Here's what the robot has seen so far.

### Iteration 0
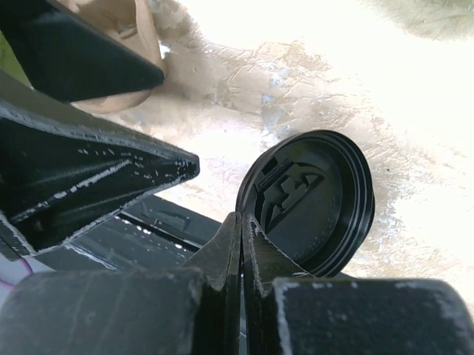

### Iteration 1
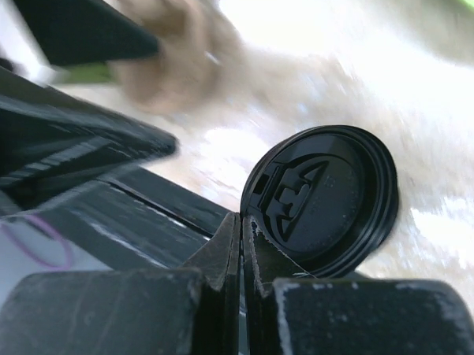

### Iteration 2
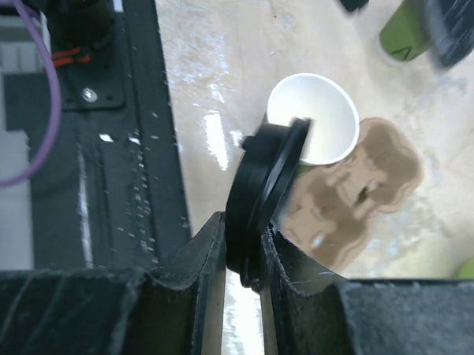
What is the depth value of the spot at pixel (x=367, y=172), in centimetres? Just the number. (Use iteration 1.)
16.5
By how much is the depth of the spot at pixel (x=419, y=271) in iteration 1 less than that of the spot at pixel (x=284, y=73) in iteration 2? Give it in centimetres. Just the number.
14.9
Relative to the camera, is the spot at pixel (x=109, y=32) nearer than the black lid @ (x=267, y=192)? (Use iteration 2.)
No.
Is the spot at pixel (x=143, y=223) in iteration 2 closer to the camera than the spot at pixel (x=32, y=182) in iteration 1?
No.
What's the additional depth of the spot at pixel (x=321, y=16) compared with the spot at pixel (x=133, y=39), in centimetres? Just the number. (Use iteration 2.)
7.2
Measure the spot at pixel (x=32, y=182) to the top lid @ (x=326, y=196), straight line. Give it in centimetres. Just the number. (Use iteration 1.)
14.3
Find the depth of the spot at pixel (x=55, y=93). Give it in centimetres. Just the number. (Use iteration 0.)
19.5
